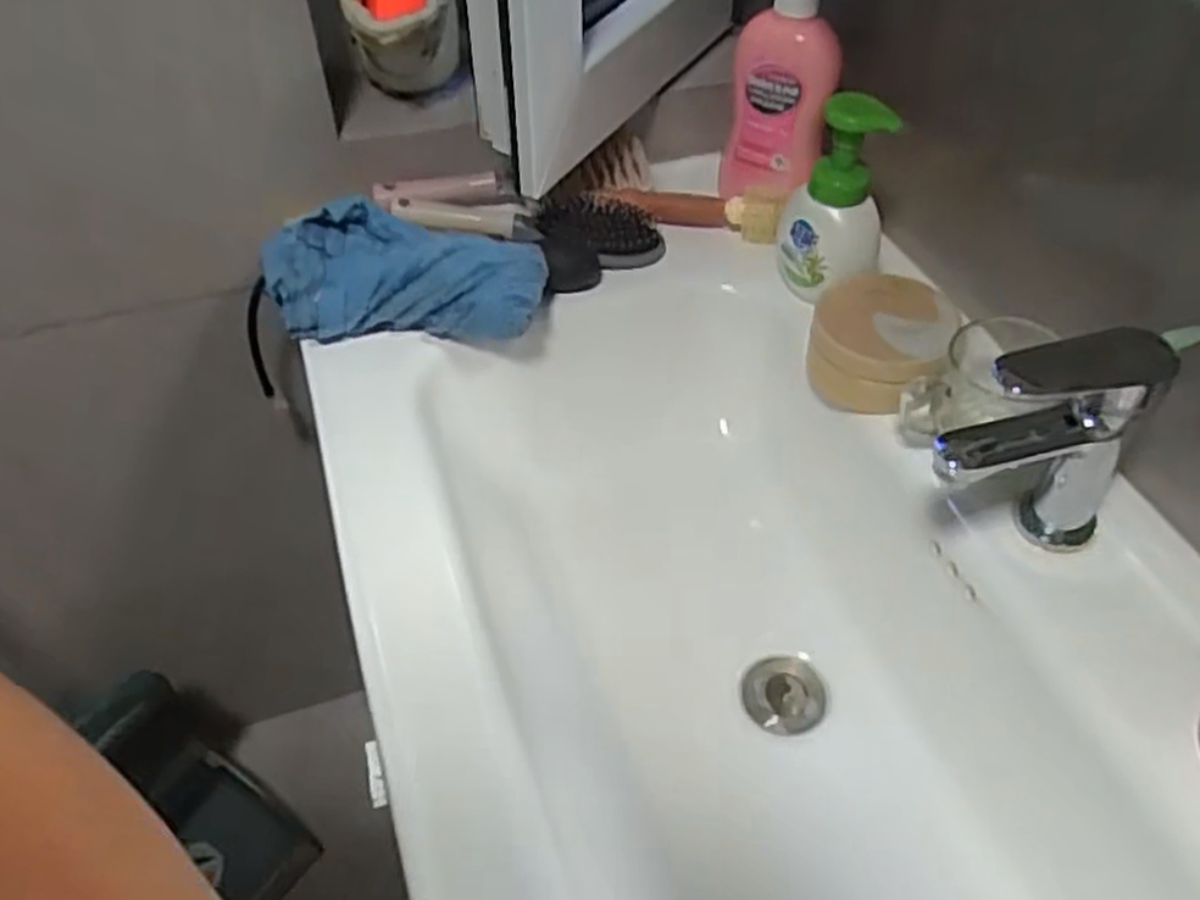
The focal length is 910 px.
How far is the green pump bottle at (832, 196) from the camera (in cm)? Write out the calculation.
Edges: (852, 91), (814, 302)
Physical size ≈ 16.4 cm
Size in the image = √((852 - 814)² + (302 - 91)²) = 214 px
Depth = focal length × physical size / size in the image = 910 × 16.4 / 214 = 69.7 cm
